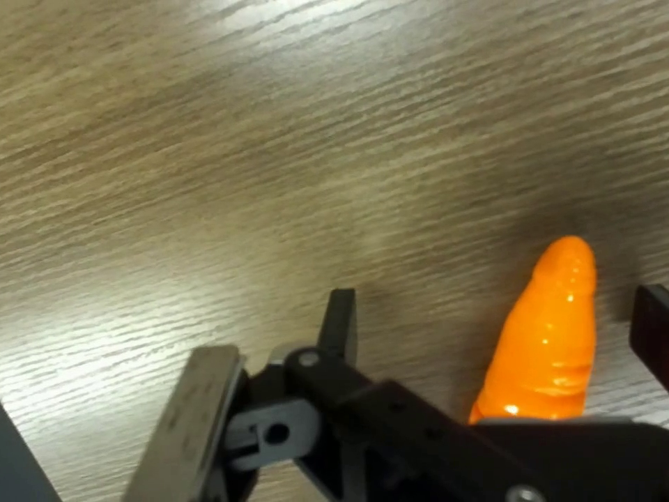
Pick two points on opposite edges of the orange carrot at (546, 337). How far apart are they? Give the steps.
Physical span: about 2.8 cm
Opposite edges: (504, 322), (594, 356)
Apparent span = sqrt((594 - 504)^2 + (356 - 322)^2) = 96 px
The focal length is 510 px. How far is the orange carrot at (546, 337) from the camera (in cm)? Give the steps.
Depth = focal length * physical span / apparent span = 510 * 2.8 / 96 = 14.9 cm
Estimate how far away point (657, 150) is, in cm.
15.2
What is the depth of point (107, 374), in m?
0.20
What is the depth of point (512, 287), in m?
0.17
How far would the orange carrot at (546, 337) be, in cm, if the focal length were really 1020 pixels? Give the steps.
Depth = focal length * physical span / apparent span = 1020 * 2.8 / 96 = 29.8 cm
